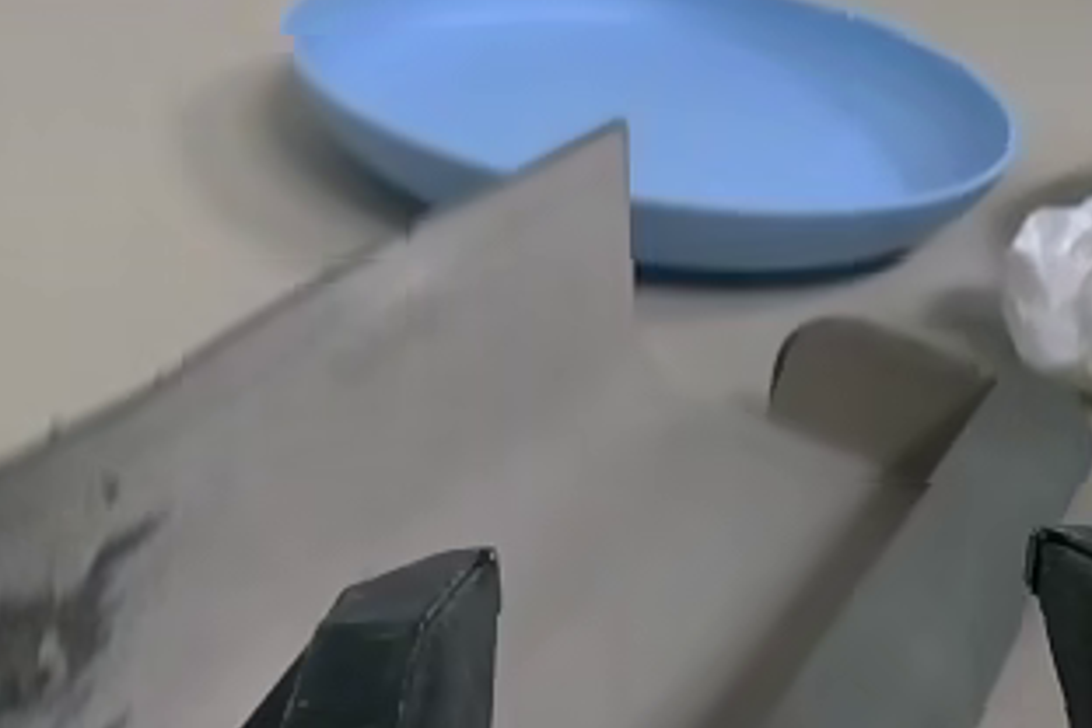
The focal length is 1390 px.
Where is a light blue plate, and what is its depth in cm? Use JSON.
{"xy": [806, 138], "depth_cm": 38.5}
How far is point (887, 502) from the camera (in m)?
0.241
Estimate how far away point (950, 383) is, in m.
0.251
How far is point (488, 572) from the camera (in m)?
0.111
